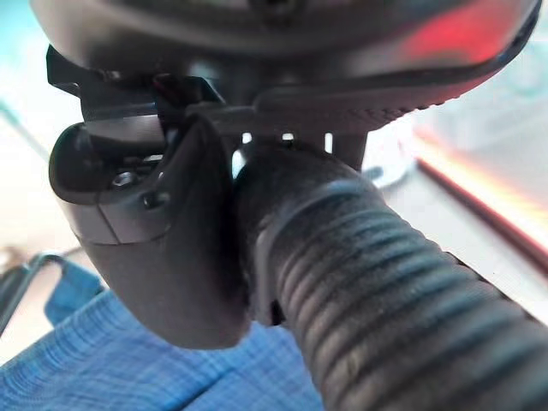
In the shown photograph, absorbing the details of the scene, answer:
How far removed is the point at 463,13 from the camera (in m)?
0.046

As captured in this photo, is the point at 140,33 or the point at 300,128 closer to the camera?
the point at 140,33

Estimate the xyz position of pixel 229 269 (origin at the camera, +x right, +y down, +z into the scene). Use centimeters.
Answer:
(-1.3, 1.6, 7.6)

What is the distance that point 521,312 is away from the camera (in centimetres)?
5.1

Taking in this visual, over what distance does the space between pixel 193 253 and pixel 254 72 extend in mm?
44

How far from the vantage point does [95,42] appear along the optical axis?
0.048 m

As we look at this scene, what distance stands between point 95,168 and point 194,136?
0.078ft

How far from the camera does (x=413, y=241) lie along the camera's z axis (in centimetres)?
6.4

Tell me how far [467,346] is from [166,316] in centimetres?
7.0

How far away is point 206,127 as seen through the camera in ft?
0.220

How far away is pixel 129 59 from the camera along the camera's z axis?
0.166 feet

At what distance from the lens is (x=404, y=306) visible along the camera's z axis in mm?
52

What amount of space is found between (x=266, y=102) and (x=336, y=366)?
0.060 metres

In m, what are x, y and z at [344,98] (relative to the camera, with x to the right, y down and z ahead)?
(0.017, -0.027, 0.060)

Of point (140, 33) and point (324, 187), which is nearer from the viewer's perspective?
point (140, 33)

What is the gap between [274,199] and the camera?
0.235 ft

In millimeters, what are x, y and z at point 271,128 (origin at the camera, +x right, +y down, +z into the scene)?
(0, -24, 72)

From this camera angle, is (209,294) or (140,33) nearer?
(140,33)

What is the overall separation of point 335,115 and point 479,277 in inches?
2.02

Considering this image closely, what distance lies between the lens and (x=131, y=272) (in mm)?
64
